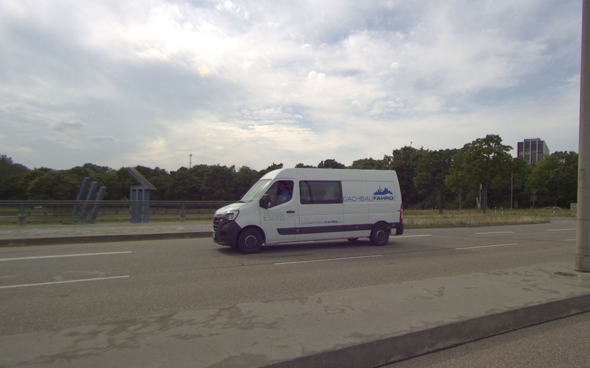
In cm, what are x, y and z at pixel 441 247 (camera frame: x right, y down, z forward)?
(430, 180, 994)

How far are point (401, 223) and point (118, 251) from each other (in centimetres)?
873

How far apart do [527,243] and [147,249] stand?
11.7 meters

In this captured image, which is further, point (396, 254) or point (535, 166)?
point (535, 166)

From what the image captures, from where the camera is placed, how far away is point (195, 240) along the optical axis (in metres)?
12.3

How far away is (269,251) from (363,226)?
3187mm

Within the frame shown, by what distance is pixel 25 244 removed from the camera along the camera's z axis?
37.3 feet

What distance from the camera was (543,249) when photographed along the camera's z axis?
30.5 feet

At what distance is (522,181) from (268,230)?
273 ft

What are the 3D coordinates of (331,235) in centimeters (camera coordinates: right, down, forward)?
(112, 152, 1054)

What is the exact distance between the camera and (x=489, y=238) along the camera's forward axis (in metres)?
12.5

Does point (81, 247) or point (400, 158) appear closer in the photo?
point (81, 247)

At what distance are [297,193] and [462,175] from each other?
4942 centimetres

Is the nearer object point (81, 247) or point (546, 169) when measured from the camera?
point (81, 247)

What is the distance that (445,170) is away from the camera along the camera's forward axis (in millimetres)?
54686

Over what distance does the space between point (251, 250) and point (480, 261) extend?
19.2 feet

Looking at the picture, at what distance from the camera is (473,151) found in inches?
1780

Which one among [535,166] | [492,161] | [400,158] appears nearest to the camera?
[492,161]

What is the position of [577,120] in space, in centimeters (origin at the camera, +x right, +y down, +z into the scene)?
(490, -107, 580)

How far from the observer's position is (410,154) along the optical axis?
64897 millimetres

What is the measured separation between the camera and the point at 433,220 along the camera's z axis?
2017 cm

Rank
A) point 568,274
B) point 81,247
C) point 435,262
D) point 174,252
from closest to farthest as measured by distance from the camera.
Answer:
point 568,274 < point 435,262 < point 174,252 < point 81,247

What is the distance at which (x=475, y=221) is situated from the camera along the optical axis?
72.0ft
